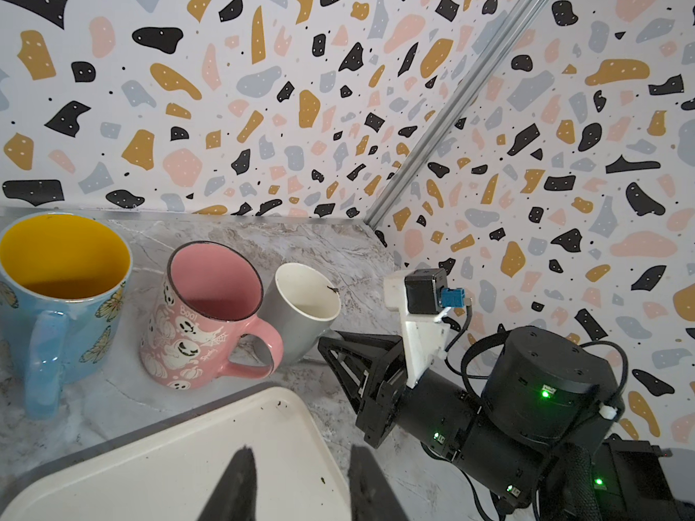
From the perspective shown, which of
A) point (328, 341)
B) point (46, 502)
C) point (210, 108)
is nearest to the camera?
point (46, 502)

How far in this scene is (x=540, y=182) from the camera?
694 millimetres

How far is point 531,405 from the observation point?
0.248 meters

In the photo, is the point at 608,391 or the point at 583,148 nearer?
the point at 608,391

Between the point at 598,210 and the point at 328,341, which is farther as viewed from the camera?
the point at 598,210

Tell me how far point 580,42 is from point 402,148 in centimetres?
32.1

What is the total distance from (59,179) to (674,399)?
919 millimetres

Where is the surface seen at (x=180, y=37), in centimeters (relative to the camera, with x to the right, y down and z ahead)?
(-18.4, -22.7, 36.7)

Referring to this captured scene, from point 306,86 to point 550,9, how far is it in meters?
0.473

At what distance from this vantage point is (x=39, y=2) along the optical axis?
27.8 cm

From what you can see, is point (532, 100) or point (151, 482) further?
point (532, 100)

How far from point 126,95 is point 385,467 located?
50.0cm

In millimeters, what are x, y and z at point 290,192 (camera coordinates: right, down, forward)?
(-112, -117, 652)

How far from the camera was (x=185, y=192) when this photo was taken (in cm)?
50.6

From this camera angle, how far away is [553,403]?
0.242 metres

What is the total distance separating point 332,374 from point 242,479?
0.395 metres

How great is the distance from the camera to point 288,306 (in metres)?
0.348

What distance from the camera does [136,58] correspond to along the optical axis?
0.352 metres

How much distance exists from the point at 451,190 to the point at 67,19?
0.682 m

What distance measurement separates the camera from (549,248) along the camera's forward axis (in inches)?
27.11

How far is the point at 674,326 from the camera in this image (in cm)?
60.1

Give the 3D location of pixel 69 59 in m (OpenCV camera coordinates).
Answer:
(-0.273, -0.185, 0.315)

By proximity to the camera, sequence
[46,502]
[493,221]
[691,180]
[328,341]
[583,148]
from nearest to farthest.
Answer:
[46,502] < [328,341] < [691,180] < [583,148] < [493,221]
